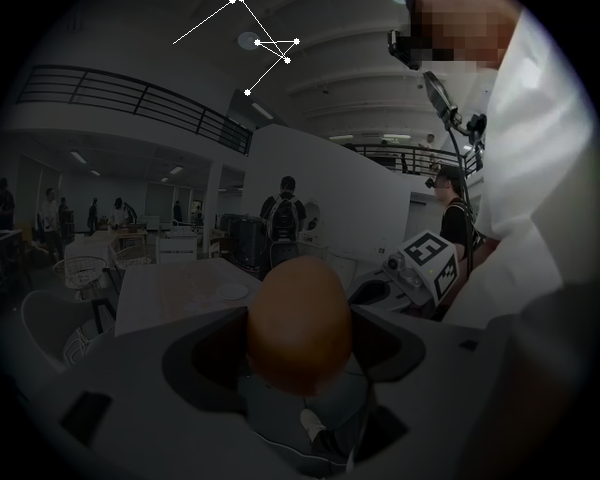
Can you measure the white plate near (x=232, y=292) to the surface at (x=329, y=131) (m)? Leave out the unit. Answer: 8.30
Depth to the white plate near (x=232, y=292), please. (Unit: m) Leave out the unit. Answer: 0.62
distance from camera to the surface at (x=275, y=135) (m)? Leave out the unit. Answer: 3.17
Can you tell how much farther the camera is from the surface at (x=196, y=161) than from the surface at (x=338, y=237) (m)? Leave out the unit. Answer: 0.79
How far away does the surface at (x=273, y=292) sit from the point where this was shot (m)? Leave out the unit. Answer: 0.08
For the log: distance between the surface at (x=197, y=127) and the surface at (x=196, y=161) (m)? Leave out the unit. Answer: 1.24
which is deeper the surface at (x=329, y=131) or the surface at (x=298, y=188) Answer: surface at (x=329, y=131)
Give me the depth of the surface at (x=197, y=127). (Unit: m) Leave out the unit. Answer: 2.34
